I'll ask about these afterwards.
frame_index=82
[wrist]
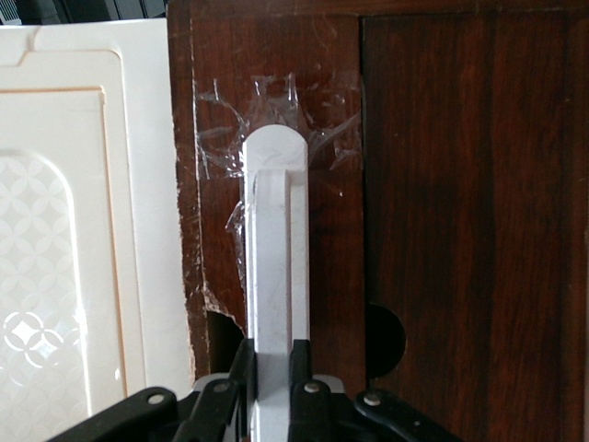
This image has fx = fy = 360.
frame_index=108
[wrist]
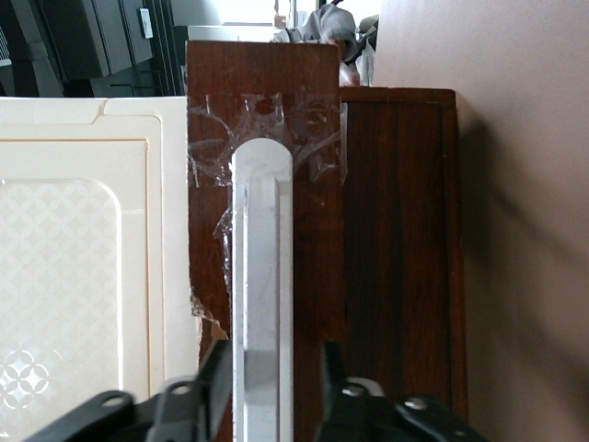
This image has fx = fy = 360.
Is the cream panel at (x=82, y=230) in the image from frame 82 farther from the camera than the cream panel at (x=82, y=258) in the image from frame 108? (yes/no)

No

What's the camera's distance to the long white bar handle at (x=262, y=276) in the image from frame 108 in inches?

5.8 inches

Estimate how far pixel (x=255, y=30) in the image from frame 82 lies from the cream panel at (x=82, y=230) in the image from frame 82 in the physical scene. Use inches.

5.6 inches

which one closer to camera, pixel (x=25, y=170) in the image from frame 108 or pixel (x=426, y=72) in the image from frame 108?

Pixel (x=25, y=170) in the image from frame 108

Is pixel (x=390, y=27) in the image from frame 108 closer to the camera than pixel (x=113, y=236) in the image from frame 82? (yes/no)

No

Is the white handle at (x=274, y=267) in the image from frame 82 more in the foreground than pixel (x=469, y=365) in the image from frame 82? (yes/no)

Yes

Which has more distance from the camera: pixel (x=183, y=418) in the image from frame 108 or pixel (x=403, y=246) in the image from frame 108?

Pixel (x=403, y=246) in the image from frame 108

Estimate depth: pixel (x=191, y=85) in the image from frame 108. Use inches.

7.1 inches

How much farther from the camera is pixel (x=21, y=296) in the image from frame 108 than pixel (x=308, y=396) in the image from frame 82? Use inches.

6.8 inches

